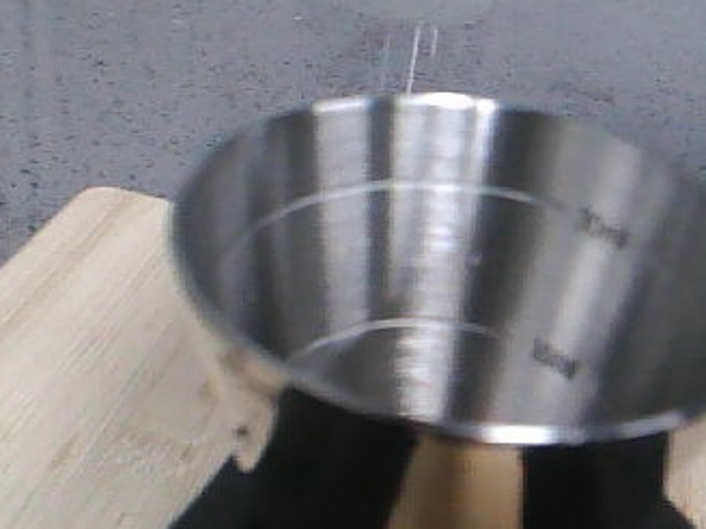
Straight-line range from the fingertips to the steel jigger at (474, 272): 1.0in.
